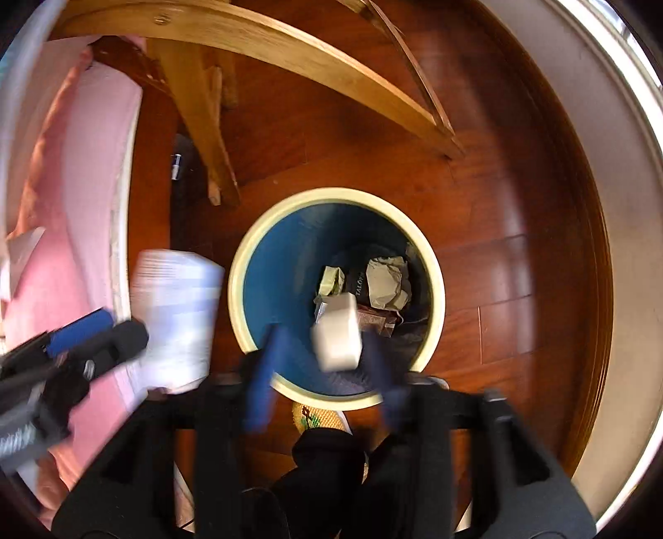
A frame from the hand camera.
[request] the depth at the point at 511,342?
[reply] 405 mm
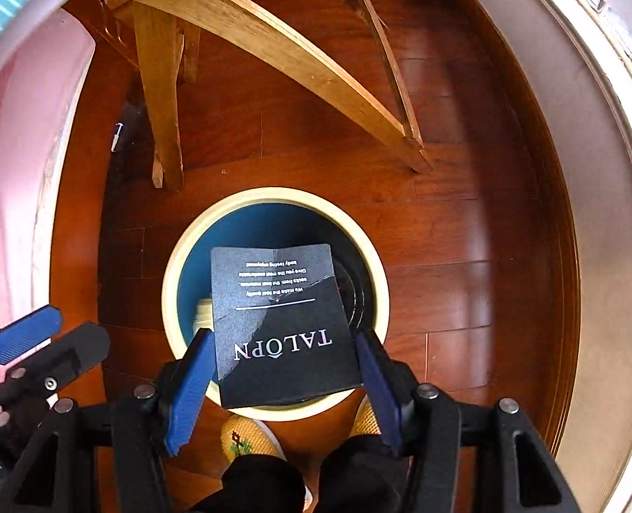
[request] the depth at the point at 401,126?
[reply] 378 mm
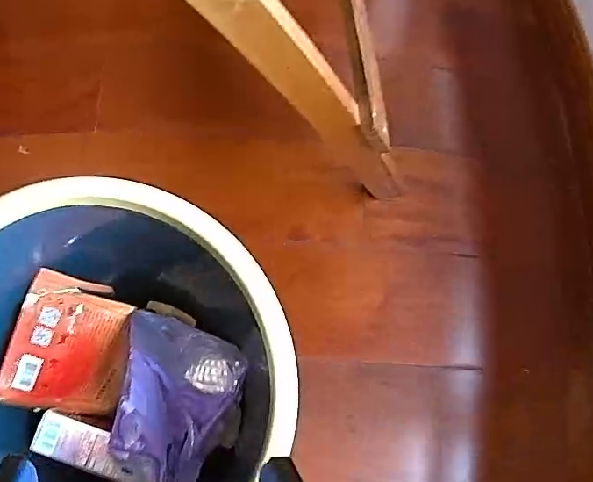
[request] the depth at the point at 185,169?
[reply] 561 mm
